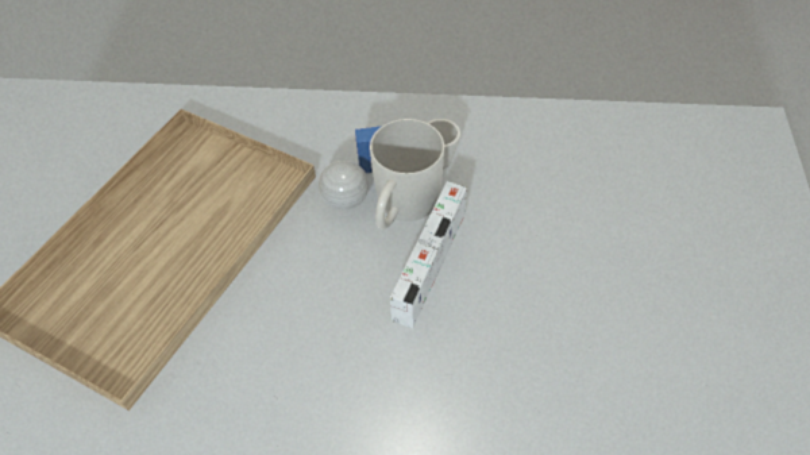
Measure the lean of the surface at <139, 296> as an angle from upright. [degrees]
90°
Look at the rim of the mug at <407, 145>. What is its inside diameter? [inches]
3 inches
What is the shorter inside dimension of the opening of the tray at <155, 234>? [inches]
8 inches
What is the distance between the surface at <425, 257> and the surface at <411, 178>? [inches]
3 inches
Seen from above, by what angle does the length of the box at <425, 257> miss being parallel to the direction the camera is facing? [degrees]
24°
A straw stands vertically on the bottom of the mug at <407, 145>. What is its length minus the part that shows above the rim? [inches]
3 inches
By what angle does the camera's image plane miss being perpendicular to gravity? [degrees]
36°
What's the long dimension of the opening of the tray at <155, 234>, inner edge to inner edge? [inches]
13 inches
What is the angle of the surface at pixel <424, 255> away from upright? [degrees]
89°
